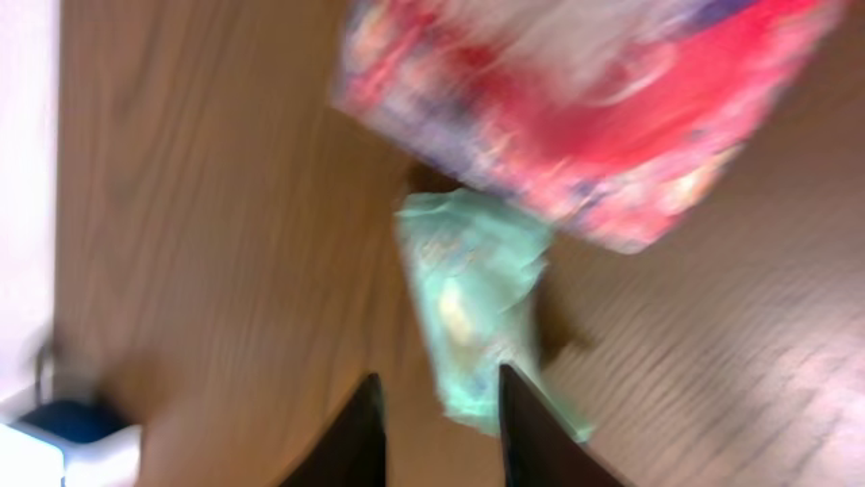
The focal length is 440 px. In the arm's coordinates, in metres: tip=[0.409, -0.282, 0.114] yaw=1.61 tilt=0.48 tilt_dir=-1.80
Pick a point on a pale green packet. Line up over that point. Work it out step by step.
Pale green packet: pixel (473, 242)
Going straight down, the gripper lands at: (528, 274)
Gap right in the image ≈ -0.024 m
Gap up in the image ≈ 0.008 m
Image right, in the arm's axes = (cos(yaw), sin(yaw)) = (cos(1.61), sin(1.61)) = (-0.039, 0.999)
Image up, in the arm's axes = (-sin(yaw), cos(yaw)) = (-0.999, -0.039)
Move = gap right · image right + gap up · image up = -0.024 · (-0.039, 0.999) + 0.008 · (-0.999, -0.039) = (-0.007, -0.024) m
Goal = tip + move = (0.409, -0.282) + (-0.007, -0.024) = (0.402, -0.306) m
Distance to move = √((-0.007)² + (-0.024)²) = 0.025 m
Already lined up (within 0.02 m)? 0.025 ≥ 0.02, so no
